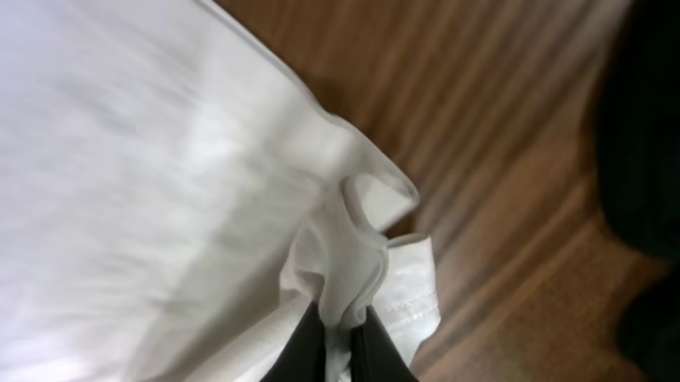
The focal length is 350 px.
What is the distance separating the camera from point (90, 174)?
0.12 metres

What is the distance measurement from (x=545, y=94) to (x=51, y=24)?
0.15 m

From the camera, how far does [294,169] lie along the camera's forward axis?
0.388 ft

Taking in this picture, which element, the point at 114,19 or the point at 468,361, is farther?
the point at 468,361

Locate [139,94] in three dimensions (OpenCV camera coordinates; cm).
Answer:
(-6.4, -3.1, 11.1)

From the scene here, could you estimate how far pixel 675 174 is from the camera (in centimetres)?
10.3

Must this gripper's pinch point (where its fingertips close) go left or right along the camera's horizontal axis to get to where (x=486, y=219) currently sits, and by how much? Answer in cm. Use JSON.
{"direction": "right", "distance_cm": 5.4}

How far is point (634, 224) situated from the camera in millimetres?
113

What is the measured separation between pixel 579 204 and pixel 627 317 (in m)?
0.06

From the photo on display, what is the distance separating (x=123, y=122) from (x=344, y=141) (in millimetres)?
75

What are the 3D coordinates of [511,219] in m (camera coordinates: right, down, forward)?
(0.063, 0.011, 0.123)

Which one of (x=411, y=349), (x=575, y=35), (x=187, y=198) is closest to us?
(x=575, y=35)

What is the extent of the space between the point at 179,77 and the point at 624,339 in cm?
19.9

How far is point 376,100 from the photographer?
0.350ft

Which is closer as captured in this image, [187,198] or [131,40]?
[131,40]

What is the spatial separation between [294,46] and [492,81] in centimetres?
5.9

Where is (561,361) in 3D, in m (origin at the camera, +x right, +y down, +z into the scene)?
(0.103, 0.079, 0.156)

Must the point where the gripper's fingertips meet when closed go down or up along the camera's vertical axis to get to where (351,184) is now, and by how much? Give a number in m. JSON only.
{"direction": "up", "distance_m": 0.037}

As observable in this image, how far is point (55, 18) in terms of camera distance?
0.10 m

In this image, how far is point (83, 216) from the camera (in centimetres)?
13.4

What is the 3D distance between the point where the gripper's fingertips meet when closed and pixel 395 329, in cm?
6.4

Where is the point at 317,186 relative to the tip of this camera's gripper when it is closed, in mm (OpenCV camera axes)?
(-7, -36, 26)

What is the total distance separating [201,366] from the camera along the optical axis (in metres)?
0.17

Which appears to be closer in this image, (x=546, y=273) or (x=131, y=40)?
(x=131, y=40)

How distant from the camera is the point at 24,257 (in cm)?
14.5

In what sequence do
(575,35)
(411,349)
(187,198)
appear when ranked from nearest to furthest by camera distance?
(575,35), (187,198), (411,349)

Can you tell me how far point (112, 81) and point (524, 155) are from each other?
13.5cm
